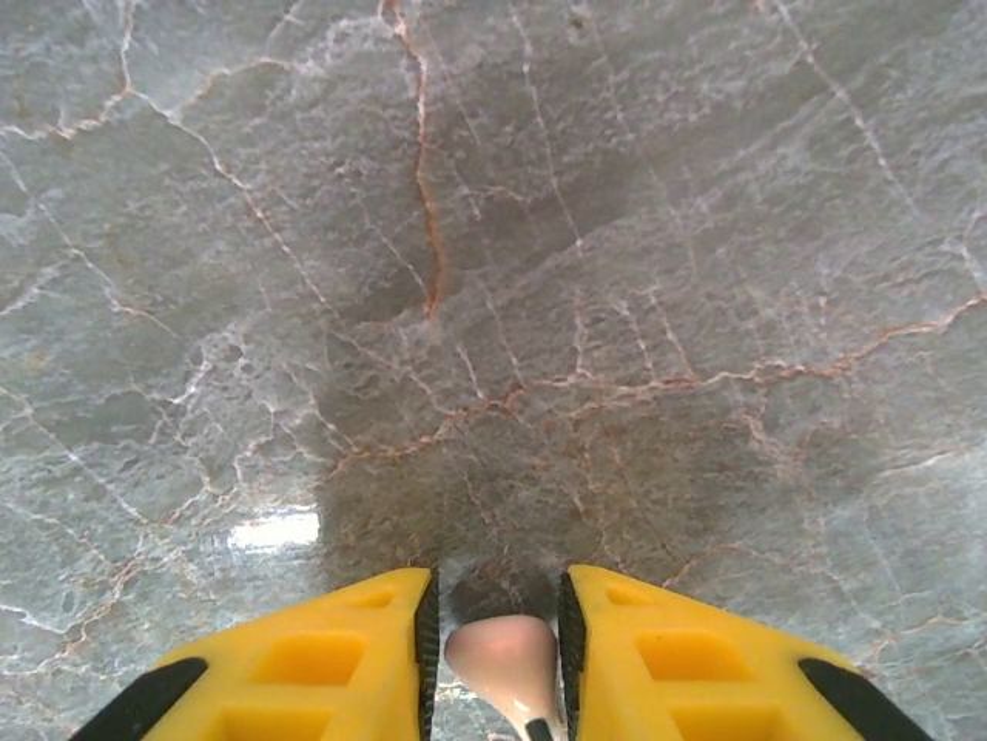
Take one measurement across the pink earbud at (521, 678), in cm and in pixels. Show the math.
Actual span ≈ 1.4 cm
Edge pixels: (465, 682), (556, 676)
Span in the image = √((556 - 465)² + (682 - 676)²) = 91 px
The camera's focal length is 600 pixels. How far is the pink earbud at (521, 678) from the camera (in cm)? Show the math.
Distance from the camera = focal length · actual span / span in the image = 600 · 1.4 / 91 = 9.2 cm
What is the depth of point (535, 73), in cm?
6.9
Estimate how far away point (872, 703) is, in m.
0.056
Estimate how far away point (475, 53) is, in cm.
6.8
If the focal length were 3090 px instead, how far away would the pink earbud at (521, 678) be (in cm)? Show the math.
Distance from the camera = focal length · actual span / span in the image = 3090 · 1.4 / 91 = 47.5 cm
